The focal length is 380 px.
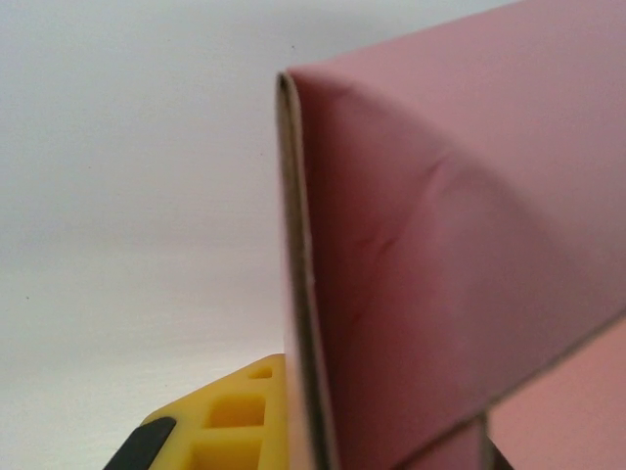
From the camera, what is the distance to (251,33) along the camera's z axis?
11.93 inches

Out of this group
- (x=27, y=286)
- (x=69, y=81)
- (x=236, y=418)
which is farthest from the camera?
(x=69, y=81)

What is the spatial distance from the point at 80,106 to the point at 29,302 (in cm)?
12.6

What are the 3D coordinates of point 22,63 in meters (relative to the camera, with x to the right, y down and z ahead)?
(-0.183, -0.109, 0.242)

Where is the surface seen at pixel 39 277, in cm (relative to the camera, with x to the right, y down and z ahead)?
(-15.5, 2.4, 21.8)

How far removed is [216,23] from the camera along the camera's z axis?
0.967 feet

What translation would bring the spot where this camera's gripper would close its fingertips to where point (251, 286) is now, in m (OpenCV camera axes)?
(-0.041, 0.000, 0.163)

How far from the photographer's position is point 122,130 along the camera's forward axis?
252mm

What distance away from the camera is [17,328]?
8.21 inches

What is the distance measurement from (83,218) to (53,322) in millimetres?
62

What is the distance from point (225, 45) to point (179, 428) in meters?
0.29

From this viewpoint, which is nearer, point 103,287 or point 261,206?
point 103,287

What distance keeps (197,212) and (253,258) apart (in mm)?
49

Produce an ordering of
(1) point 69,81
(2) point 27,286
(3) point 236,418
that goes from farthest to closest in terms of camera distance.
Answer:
1. (1) point 69,81
2. (2) point 27,286
3. (3) point 236,418

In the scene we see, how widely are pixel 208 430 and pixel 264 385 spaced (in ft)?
0.06

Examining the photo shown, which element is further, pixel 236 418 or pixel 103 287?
pixel 103 287

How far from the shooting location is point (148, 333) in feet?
0.75

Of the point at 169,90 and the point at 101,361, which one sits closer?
the point at 101,361

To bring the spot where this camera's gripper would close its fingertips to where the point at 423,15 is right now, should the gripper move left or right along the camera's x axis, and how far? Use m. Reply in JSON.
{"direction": "right", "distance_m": 0.109}

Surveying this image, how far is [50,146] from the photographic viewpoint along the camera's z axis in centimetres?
23.6

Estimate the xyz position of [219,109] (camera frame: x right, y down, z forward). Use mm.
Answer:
(-66, -92, 279)

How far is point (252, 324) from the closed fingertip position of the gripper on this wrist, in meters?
0.16

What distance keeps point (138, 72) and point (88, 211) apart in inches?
4.13

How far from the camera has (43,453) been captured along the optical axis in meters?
0.20

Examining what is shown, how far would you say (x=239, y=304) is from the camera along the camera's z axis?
25.1 cm

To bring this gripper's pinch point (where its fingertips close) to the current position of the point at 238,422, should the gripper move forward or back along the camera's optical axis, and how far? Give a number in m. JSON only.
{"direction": "back", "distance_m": 0.020}

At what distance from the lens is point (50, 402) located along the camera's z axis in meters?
0.20
